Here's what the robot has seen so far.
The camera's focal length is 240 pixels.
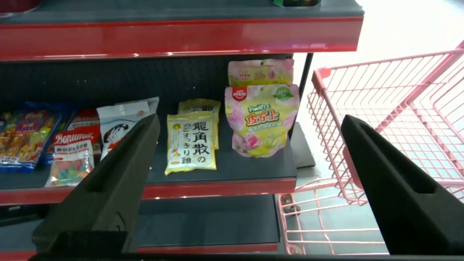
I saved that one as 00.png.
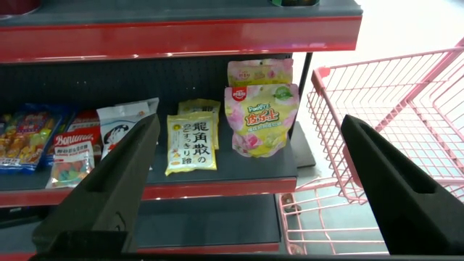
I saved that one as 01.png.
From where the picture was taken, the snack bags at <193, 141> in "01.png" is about 64.5 centimeters away.
